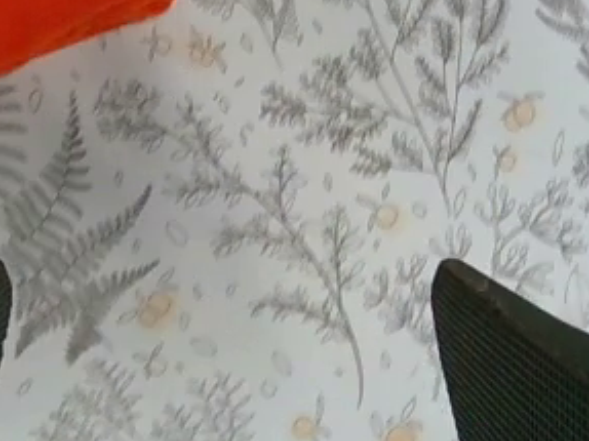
Question: Which one is closer up, the spot at (x=9, y=175) or the spot at (x=308, y=425)?
Answer: The spot at (x=9, y=175).

Question: What's the depth to the spot at (x=509, y=136)?
Answer: 32.6 centimeters.

Question: Guess how far the spot at (x=115, y=435) is from the lens.
Answer: 30.4 centimeters.

Question: distance from camera to the spot at (x=534, y=316)?
Answer: 11.8 centimeters.

